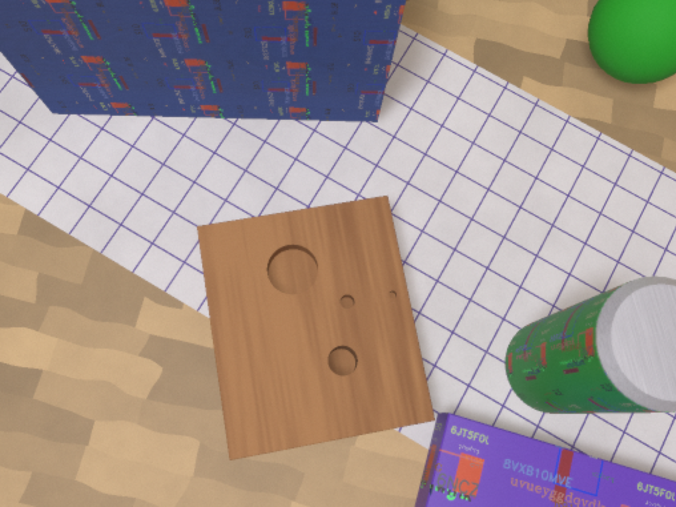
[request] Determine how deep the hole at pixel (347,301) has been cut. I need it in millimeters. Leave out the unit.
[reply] 8
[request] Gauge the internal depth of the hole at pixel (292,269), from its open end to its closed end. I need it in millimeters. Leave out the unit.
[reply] 11
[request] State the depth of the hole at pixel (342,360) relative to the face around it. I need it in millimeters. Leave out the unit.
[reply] 18
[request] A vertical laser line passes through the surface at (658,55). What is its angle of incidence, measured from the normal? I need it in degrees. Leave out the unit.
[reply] 61
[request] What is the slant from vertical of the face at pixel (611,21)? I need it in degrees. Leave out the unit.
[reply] 26
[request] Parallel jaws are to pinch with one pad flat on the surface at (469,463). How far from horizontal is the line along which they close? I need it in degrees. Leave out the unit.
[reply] 90
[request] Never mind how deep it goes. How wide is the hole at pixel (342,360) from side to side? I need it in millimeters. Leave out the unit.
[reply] 16
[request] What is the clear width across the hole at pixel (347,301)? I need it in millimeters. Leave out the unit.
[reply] 8
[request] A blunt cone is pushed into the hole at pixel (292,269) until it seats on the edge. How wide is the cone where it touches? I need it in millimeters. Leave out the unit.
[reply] 27
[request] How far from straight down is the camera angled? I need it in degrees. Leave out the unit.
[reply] 14
